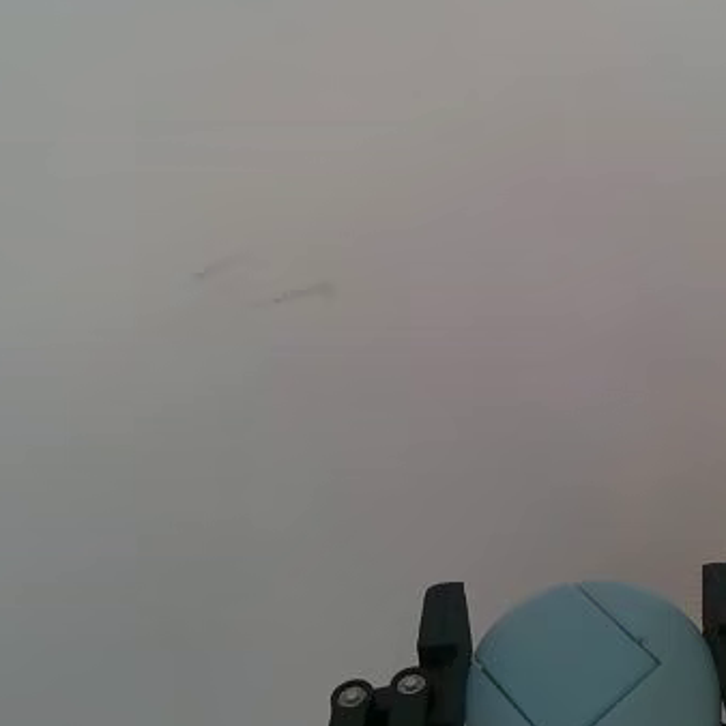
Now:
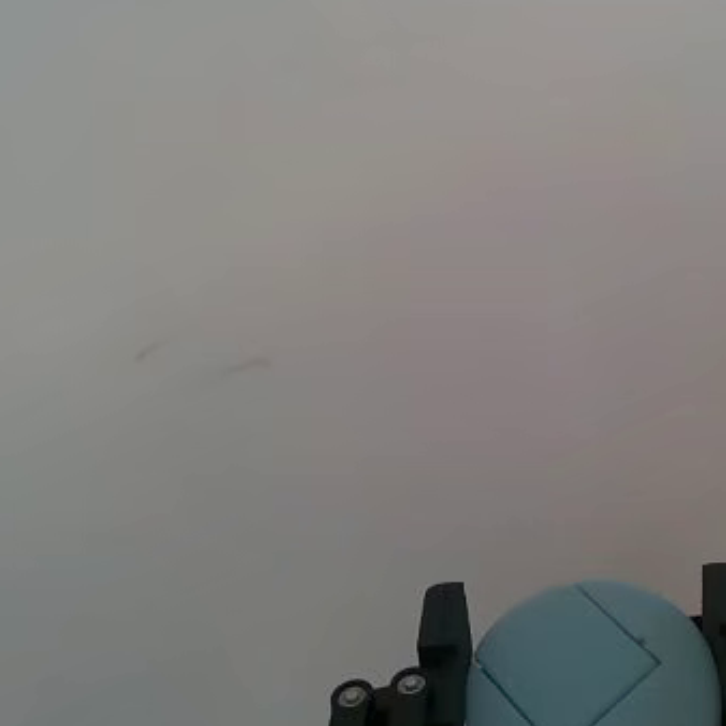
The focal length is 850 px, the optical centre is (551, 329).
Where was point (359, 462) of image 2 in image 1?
[418, 395]
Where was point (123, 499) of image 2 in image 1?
[183, 417]
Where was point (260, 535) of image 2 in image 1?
[317, 463]
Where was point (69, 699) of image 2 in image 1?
[125, 614]
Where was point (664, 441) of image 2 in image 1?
[722, 394]
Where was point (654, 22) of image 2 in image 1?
out of view
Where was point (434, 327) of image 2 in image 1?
[499, 262]
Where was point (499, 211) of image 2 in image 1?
[568, 147]
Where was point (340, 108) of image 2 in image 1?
[414, 30]
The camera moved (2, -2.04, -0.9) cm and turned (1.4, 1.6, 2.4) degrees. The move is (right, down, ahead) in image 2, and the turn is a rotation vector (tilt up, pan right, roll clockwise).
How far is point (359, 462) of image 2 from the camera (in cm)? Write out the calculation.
Same point in image 1: (418, 395)
Lens distortion: small
Corrected for the turn = (418, 395) rotated by (-1.4, -1.6, -2.4) degrees = (397, 422)
Parallax in y = 422 - 462 = -40 px
Pixels from centre = 422 - 329 = 93 px
Depth = (focal length * move down - pixels from centre * move ahead) / parallax = (850 * (-2.04) - 93 * (-0.9)) / (-40) = (-1734 - (-83.7)) / (-40) = -1650.3 / (-40) = 41.3 cm
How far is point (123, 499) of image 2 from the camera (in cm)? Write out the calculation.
Same point in image 1: (183, 417)
Lens distortion: small
Corrected for the turn = (183, 417) rotated by (-1.4, -1.6, -2.4) degrees = (158, 455)
Parallax in y = 455 - 499 = -44 px
Pixels from centre = 455 - 329 = 126 px
Depth = (focal length * move down - pixels from centre * move ahead) / parallax = (850 * (-2.04) - 126 * (-0.9)) / (-44) = (-1734 - (-113.4)) / (-44) = -1620.6 / (-44) = 36.8 cm
